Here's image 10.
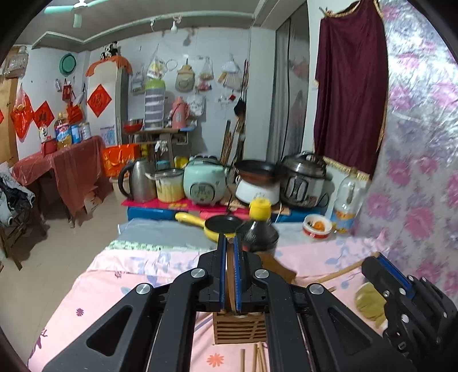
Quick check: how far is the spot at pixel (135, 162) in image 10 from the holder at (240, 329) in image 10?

Approximately 0.873 m.

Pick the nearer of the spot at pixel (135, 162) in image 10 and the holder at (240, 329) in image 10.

The holder at (240, 329) in image 10.

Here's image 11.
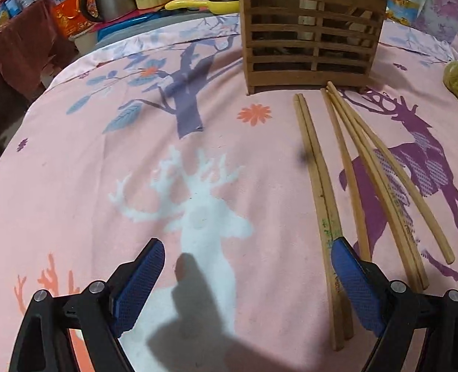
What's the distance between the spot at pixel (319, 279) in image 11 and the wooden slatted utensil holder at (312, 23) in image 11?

Approximately 0.212 m.

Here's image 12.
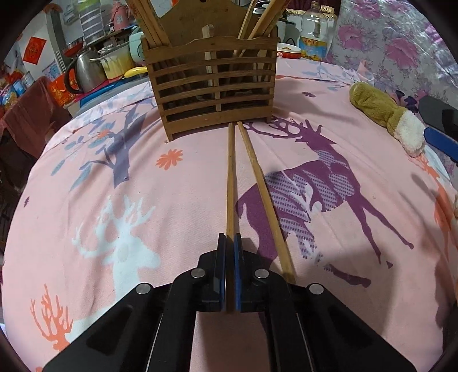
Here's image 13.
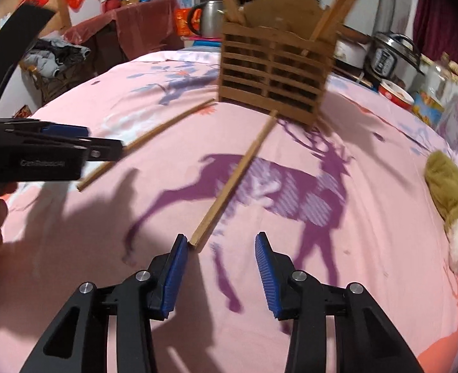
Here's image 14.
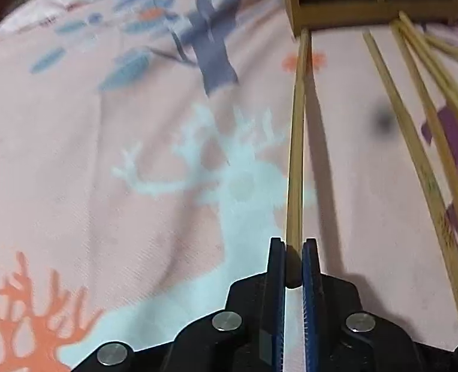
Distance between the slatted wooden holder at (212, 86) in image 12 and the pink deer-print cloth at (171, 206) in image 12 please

Approximately 0.138 m.

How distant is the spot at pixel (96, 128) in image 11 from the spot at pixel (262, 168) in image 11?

Approximately 0.183 m.

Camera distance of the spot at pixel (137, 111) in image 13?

Approximately 0.234 m.

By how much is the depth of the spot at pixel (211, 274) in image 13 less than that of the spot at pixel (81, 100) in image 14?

0.141 m.

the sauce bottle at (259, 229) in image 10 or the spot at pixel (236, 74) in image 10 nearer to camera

The sauce bottle at (259, 229) in image 10.

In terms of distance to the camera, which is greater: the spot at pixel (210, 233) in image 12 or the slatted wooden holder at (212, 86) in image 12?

The slatted wooden holder at (212, 86) in image 12.

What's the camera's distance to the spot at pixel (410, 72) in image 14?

Approximately 0.212 m.

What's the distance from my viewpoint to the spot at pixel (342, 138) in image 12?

Approximately 0.195 m.

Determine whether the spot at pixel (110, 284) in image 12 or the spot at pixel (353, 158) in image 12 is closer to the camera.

The spot at pixel (110, 284) in image 12.

